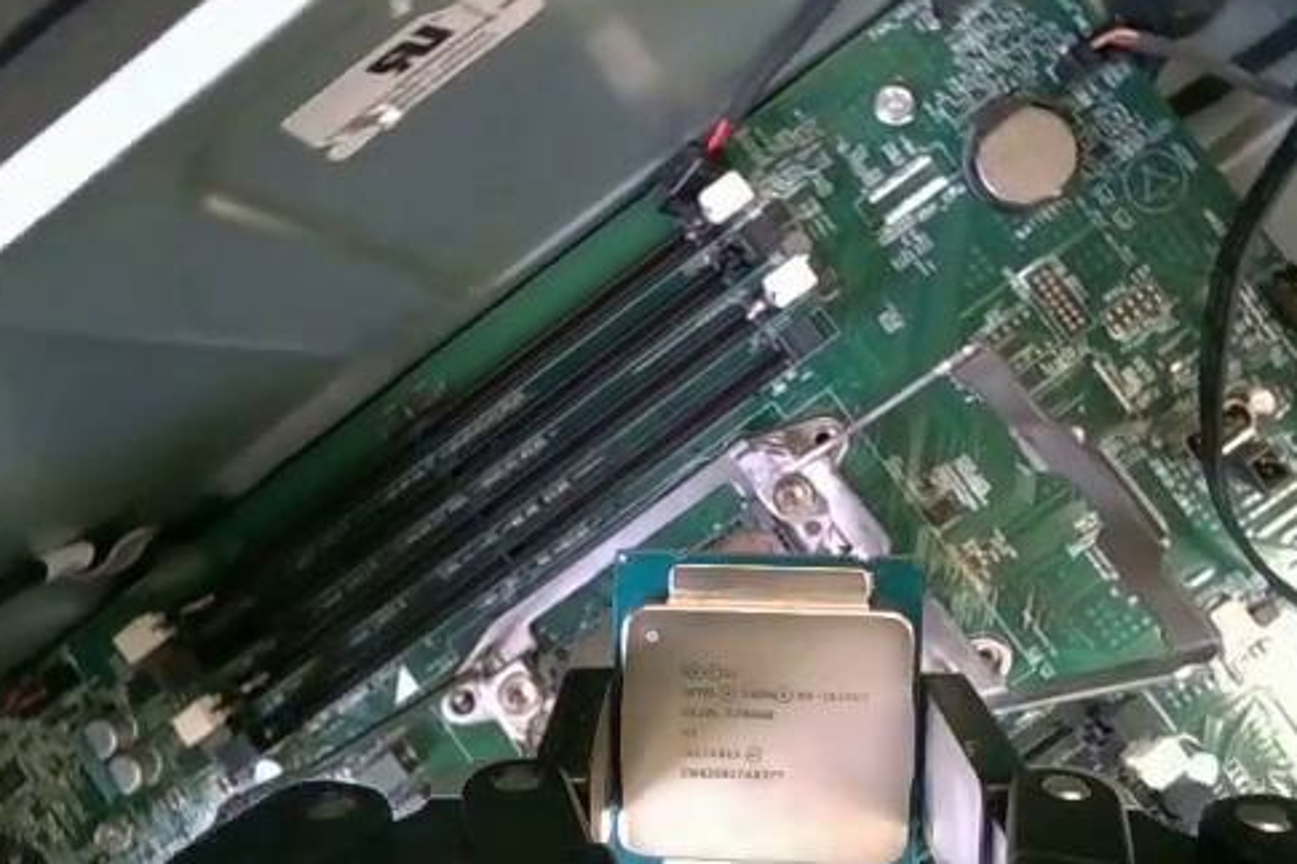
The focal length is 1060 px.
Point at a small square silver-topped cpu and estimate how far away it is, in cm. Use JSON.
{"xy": [768, 720], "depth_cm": 13.8}
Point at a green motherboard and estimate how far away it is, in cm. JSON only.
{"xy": [434, 541], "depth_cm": 22.2}
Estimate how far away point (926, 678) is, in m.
0.14
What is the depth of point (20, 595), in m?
0.19
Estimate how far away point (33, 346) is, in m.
0.12
